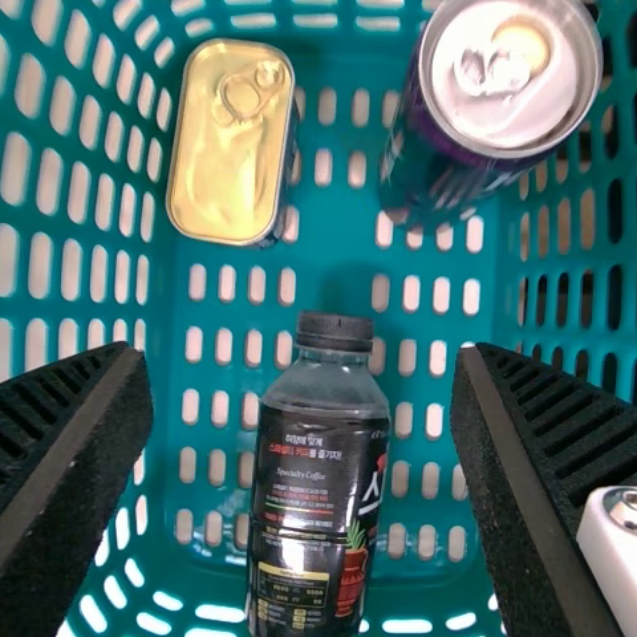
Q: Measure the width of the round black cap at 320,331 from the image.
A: 1.7cm
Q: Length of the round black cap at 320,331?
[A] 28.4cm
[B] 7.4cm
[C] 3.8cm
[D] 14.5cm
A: [C] 3.8cm
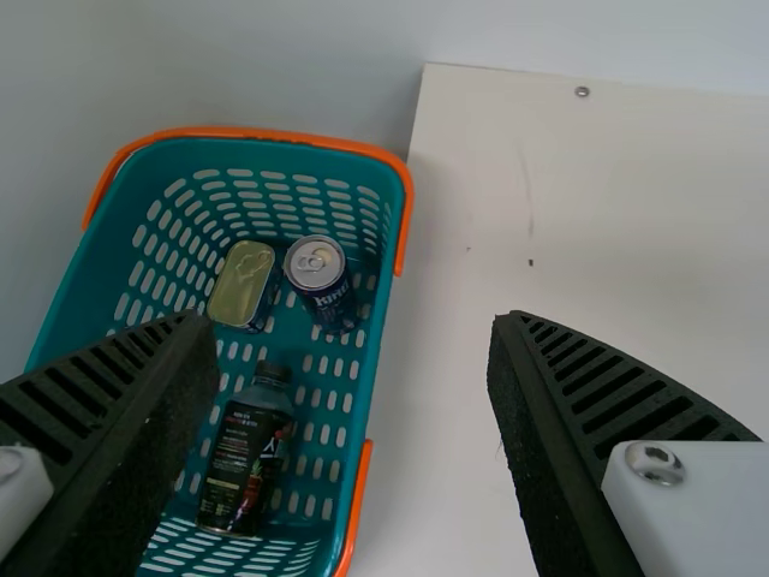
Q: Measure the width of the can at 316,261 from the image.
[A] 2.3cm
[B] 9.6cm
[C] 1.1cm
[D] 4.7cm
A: [D] 4.7cm
